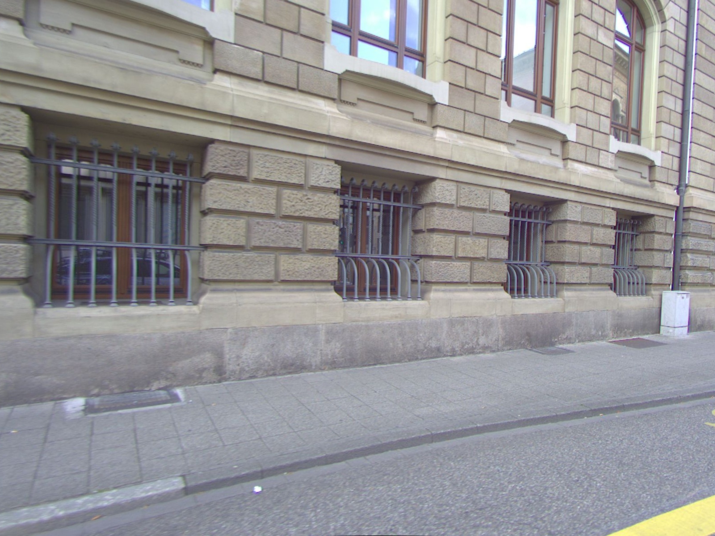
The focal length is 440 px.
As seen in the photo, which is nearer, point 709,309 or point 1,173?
point 1,173

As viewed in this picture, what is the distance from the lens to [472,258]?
283 inches

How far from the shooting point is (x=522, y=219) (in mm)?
8277

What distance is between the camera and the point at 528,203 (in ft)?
28.0

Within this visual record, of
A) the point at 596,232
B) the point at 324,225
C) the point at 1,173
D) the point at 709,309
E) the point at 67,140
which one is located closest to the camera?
the point at 1,173

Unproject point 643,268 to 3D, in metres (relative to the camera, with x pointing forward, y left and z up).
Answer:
(9.96, -6.73, 0.00)

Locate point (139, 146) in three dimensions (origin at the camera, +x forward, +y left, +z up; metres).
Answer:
(5.26, 2.51, 1.35)

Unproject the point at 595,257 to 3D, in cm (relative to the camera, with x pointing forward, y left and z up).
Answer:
(883, -494, 22)

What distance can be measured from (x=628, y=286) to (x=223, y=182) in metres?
9.53

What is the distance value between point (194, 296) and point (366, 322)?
220 cm

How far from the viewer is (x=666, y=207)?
10.2 meters

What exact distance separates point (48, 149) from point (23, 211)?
760mm

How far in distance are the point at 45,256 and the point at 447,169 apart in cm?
522

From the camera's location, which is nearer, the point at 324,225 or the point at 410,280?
the point at 324,225

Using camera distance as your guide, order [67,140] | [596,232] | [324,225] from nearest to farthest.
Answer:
[67,140]
[324,225]
[596,232]

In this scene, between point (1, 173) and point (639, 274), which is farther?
point (639, 274)

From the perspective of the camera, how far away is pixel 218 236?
17.0ft

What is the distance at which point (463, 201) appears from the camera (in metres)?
6.94

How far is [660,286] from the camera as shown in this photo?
32.1 feet

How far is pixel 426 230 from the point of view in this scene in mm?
6801

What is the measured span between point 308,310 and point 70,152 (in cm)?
305

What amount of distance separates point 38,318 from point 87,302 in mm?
451

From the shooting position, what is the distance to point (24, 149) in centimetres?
446
